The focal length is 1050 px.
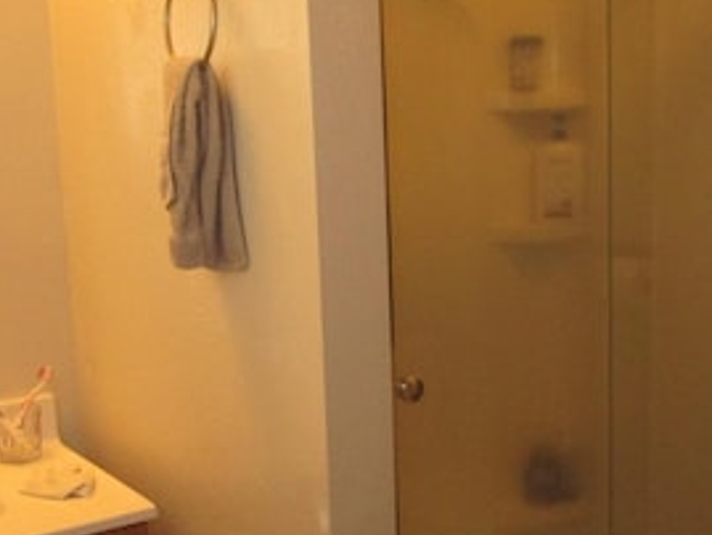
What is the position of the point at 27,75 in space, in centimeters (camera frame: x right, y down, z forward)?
(-67, -39, 209)

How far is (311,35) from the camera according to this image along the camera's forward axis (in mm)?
1383

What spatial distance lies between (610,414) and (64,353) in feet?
3.79

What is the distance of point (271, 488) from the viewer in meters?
1.61

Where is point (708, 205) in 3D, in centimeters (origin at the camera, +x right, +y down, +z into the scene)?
(74, -13, 227)

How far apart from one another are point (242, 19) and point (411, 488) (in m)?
0.95

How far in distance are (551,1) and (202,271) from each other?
89 cm

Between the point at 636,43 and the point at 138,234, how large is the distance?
1063 millimetres

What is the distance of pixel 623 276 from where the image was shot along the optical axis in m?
2.23

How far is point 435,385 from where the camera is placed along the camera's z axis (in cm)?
206

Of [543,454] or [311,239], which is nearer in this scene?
[311,239]

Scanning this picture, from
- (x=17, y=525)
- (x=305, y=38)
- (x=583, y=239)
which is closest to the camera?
(x=305, y=38)

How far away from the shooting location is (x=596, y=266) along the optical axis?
7.23ft

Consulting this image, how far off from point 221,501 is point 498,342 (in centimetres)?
69

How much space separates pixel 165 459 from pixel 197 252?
1.69 feet

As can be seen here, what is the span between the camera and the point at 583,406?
2241 mm

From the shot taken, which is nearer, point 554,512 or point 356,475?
point 356,475

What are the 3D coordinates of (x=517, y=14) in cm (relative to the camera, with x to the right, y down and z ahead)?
(31, -48, 204)

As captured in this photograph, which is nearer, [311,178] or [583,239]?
[311,178]

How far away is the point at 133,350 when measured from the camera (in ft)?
6.45

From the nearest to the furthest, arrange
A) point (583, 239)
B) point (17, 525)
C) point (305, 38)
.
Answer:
1. point (305, 38)
2. point (17, 525)
3. point (583, 239)

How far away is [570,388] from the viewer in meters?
2.24

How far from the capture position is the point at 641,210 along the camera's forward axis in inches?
87.4
